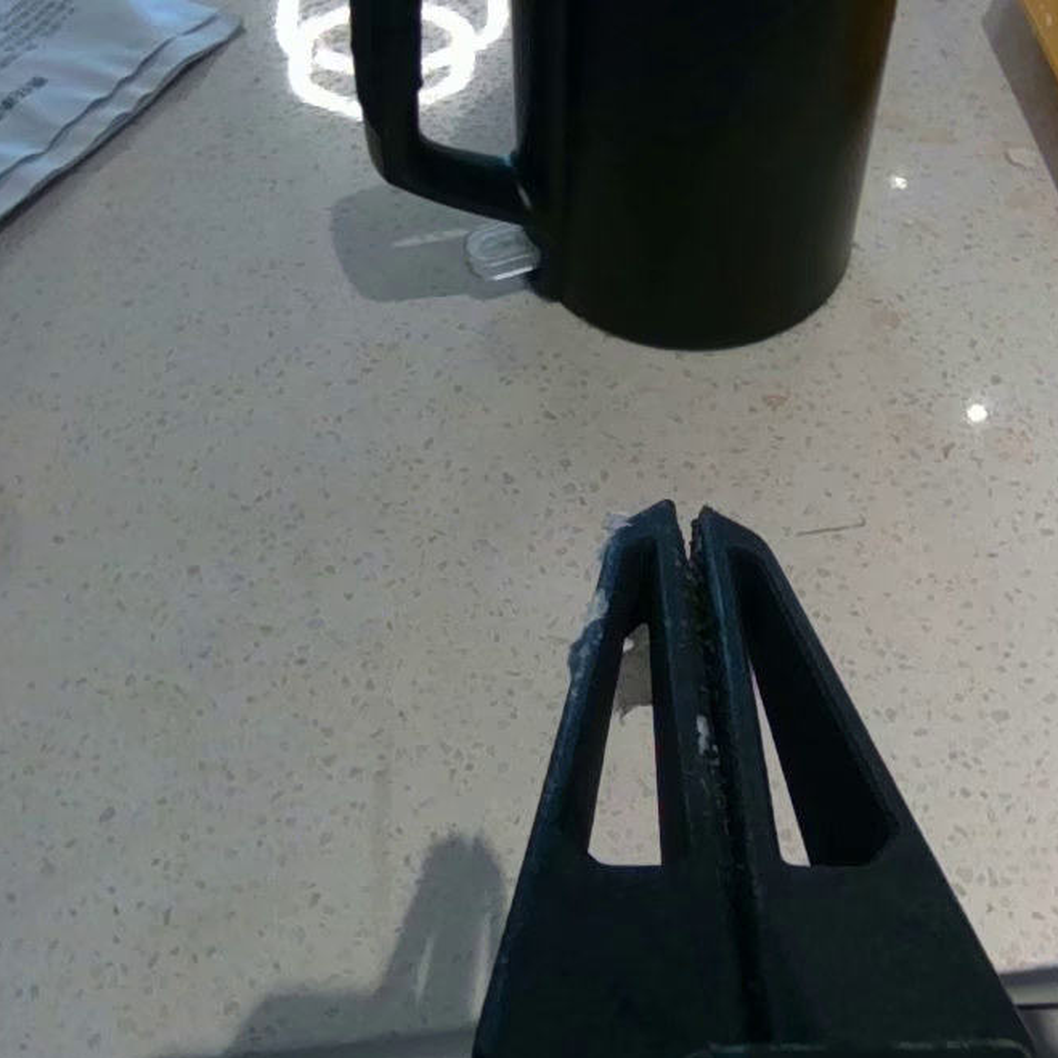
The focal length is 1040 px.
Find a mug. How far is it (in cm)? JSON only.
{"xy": [676, 179], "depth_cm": 34.1}
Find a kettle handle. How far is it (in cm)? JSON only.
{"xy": [448, 174], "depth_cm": 36.0}
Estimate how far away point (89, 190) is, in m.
0.457
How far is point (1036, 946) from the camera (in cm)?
29.1
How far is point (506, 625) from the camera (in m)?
0.345
